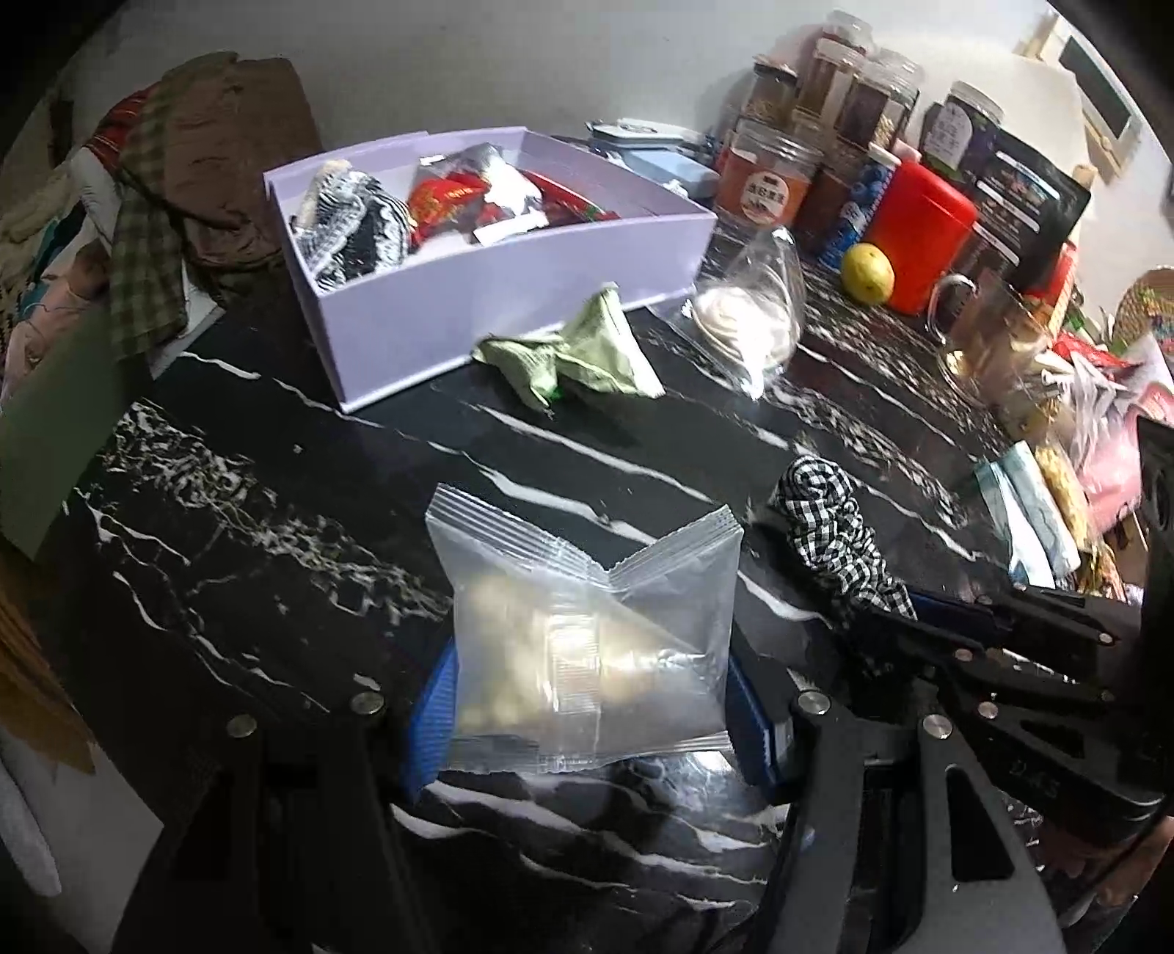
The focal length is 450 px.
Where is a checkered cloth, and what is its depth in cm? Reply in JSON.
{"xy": [829, 534], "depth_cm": 15.1}
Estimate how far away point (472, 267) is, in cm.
15.9
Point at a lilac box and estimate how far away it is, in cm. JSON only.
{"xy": [385, 332], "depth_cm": 15.7}
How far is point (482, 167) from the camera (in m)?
0.24
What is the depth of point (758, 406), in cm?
21.6
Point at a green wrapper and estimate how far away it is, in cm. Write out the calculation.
Pixel: (596, 349)
Edges: (515, 392), (634, 340)
Size in the image = √((634 − 515)² + (392 − 340)²) = 130 px
Physical size ≈ 5.5 cm
Depth = focal length × physical size / size in the image = 450 × 5.5 / 130 = 19.0 cm
